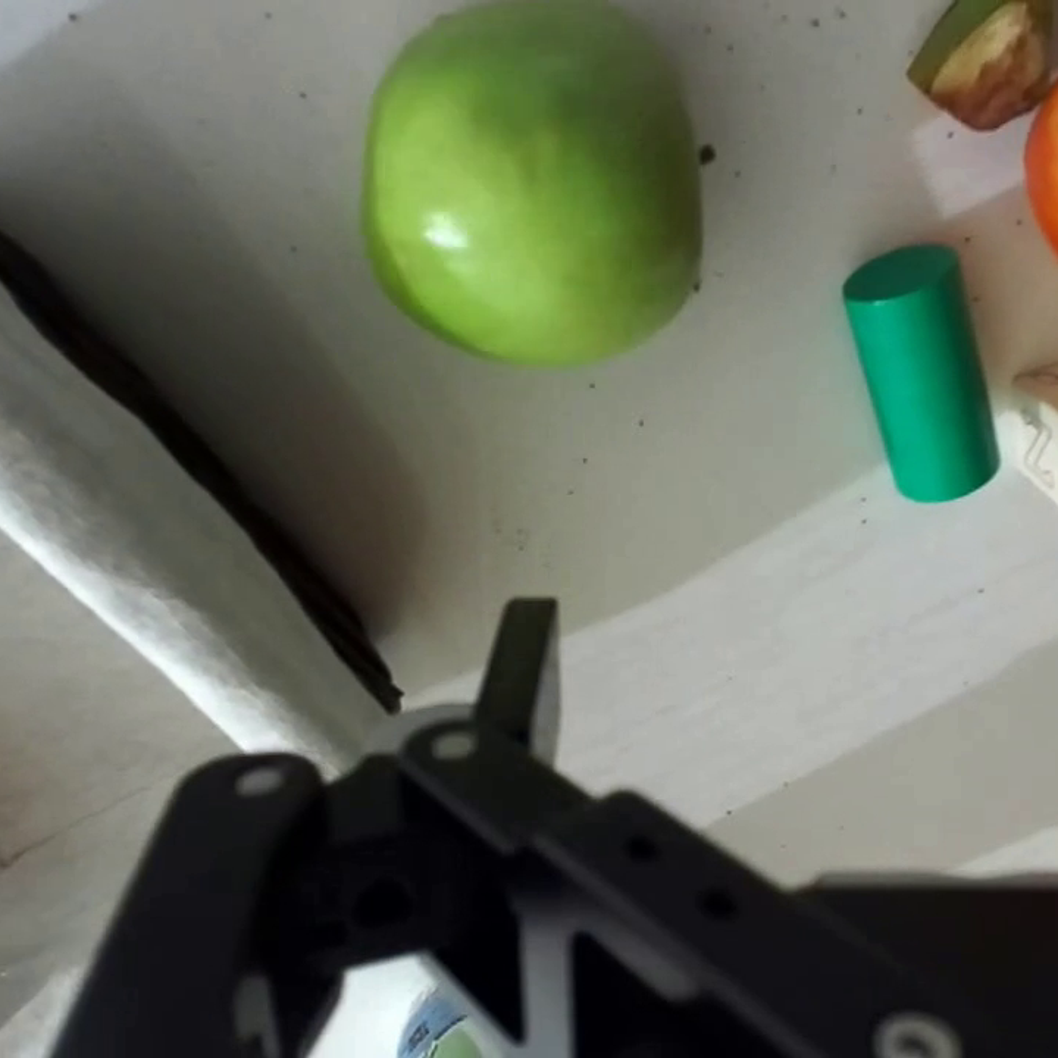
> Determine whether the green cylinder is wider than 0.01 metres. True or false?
true
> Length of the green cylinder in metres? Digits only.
0.066
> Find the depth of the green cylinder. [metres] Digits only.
0.265
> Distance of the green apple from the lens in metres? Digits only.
0.193
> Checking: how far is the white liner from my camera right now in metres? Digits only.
0.177
